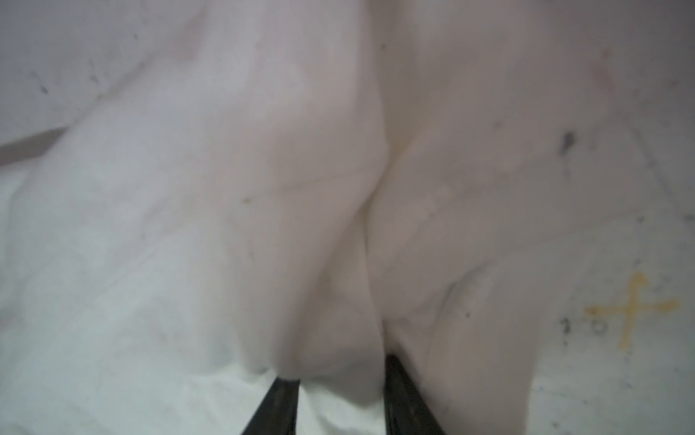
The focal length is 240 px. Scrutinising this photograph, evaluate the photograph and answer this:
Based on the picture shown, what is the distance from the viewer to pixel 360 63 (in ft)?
0.220

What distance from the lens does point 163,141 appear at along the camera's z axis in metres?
0.077

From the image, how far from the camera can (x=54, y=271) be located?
0.089m

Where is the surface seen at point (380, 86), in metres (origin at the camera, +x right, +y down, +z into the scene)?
(0.011, -0.037, 0.068)

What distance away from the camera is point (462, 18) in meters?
0.063

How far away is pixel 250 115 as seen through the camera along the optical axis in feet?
0.238

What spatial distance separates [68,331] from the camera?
93mm

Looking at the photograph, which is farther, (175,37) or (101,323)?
(101,323)

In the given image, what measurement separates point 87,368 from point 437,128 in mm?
155

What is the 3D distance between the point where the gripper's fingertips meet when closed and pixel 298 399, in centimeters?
2.0

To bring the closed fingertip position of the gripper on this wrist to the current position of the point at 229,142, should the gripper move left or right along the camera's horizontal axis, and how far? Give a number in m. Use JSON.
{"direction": "left", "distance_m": 0.033}

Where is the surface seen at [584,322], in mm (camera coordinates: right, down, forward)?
(82, 29, 82)

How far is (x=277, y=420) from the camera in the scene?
0.064 meters

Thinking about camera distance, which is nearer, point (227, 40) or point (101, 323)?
point (227, 40)

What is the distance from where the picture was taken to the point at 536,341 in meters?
0.086

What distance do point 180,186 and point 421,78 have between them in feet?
0.260

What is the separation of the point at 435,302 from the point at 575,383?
0.060 metres

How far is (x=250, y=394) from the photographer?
98 mm

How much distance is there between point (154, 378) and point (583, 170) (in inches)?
6.38

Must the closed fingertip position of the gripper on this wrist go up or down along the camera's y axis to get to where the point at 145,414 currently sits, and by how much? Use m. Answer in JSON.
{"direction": "down", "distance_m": 0.023}

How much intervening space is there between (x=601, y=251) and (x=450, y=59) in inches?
2.80

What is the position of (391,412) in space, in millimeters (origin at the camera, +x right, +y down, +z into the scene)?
(16, 54, 77)

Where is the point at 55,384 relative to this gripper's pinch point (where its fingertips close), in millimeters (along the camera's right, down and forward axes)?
(-120, 11, 9)

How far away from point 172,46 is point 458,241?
0.334ft

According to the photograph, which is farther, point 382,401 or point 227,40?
point 382,401
